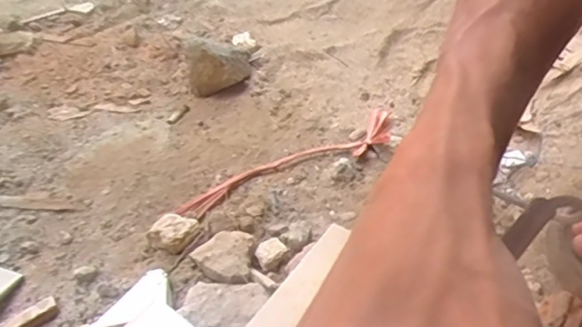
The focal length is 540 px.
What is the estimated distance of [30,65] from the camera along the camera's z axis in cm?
70.3

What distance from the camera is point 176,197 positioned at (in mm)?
501

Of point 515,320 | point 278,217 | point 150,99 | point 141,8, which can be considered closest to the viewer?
point 515,320

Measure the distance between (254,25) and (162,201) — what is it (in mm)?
351

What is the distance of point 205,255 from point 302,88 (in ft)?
0.896

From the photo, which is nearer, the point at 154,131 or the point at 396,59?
the point at 154,131

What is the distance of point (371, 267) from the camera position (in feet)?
0.562

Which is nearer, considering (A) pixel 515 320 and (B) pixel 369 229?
(A) pixel 515 320

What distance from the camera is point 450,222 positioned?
0.168 m

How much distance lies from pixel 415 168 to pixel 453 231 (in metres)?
0.027

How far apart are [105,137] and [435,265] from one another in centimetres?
48.5

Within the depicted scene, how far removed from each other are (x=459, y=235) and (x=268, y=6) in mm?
671

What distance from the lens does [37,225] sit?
49.2cm

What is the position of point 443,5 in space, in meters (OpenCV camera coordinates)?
(0.203, -0.210, 0.714)

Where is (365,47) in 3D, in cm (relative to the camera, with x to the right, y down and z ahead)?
(9.5, -14.7, 67.8)

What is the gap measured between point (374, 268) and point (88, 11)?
0.776 meters

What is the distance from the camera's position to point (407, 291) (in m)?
0.161

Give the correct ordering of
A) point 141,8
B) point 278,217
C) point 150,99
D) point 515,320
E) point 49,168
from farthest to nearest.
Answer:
point 141,8 > point 150,99 > point 49,168 > point 278,217 > point 515,320

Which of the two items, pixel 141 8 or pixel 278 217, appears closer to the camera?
pixel 278 217

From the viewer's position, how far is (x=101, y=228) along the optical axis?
1.584 feet

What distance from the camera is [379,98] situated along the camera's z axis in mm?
606

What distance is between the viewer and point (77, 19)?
30.97 inches

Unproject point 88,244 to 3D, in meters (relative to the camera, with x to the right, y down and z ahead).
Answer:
(-0.179, 0.072, 0.473)
